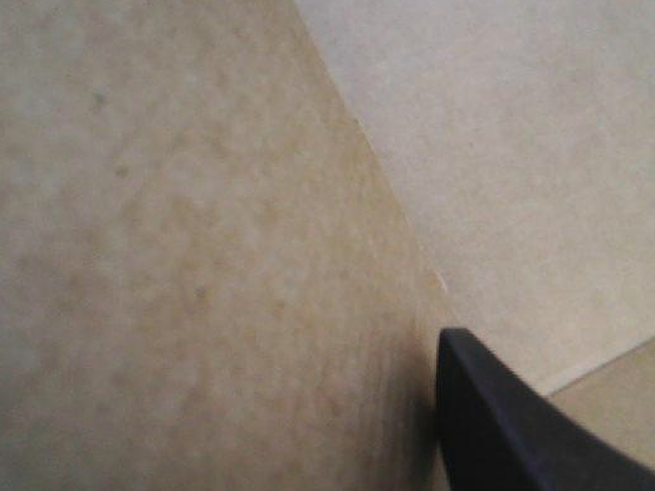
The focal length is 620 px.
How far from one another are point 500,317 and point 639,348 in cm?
4.7

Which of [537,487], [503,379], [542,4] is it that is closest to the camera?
[537,487]

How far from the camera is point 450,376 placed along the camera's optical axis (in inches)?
4.20

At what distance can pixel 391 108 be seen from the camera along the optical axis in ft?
0.61

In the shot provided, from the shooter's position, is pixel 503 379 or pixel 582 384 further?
pixel 582 384

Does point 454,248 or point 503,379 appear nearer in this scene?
point 503,379

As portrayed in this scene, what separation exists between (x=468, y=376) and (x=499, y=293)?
0.11 m

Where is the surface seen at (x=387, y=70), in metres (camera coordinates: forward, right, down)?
(0.185, 0.018, -0.053)

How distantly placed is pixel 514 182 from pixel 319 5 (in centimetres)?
8.0

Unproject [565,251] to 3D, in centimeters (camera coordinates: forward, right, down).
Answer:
(19.8, 7.5, 0.2)

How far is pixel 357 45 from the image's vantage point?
183 mm

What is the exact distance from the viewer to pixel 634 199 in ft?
0.64

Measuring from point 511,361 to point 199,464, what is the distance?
6.23 inches

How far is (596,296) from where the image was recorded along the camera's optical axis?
0.20 m

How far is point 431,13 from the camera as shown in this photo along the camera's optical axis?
0.597ft

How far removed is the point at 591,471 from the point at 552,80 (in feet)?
0.47

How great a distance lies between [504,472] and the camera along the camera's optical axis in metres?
0.08

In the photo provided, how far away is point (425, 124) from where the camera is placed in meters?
0.19

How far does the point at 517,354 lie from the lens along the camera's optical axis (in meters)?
0.20

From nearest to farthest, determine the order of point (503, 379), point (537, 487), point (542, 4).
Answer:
point (537, 487), point (503, 379), point (542, 4)

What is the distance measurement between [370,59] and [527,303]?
92mm

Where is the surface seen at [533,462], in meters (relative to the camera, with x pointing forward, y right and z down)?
(0.075, 0.024, 0.025)
